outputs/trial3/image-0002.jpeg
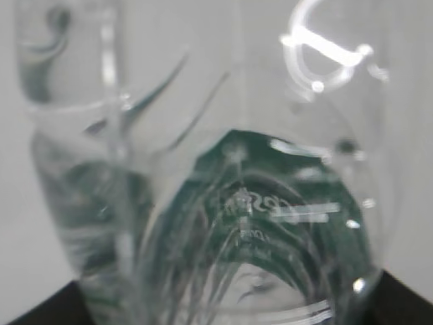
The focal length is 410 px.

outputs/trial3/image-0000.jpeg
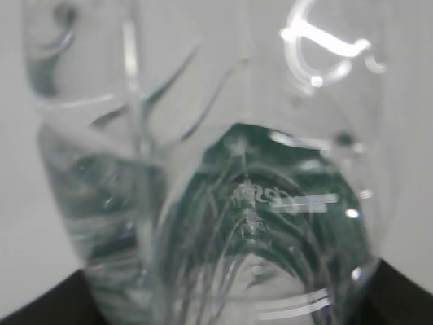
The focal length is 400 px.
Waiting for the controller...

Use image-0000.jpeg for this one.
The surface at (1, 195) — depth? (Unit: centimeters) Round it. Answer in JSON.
{"answer_cm": 25}

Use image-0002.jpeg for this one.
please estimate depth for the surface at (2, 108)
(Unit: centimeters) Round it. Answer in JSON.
{"answer_cm": 25}

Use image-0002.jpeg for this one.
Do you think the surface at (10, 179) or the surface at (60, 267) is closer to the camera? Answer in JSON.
{"answer": "surface at (10, 179)"}

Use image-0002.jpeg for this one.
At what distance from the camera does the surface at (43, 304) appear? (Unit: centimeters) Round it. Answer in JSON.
{"answer_cm": 8}

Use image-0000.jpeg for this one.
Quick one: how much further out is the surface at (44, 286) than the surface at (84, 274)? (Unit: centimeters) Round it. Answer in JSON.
{"answer_cm": 21}

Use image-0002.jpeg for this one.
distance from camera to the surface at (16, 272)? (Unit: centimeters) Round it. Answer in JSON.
{"answer_cm": 28}

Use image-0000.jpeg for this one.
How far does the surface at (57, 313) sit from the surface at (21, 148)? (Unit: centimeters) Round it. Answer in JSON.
{"answer_cm": 22}

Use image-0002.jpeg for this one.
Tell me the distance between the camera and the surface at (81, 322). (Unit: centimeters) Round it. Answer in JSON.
{"answer_cm": 7}

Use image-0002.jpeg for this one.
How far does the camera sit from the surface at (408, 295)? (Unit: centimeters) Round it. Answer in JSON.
{"answer_cm": 8}

